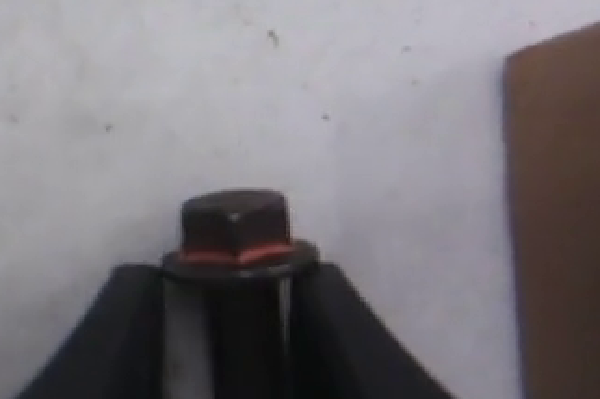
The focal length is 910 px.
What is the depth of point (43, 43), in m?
0.122
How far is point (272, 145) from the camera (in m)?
0.129
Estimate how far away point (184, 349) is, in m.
0.121
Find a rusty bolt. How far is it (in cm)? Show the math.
Position in the image: (234, 229)
Endpoints: (182, 228), (288, 228)
Size in the image = 288 - 182 = 106 px
Real size ≈ 1.3 cm
Distance = focal length × real size / size in the image = 910 × 1.3 / 106 = 11.2 cm
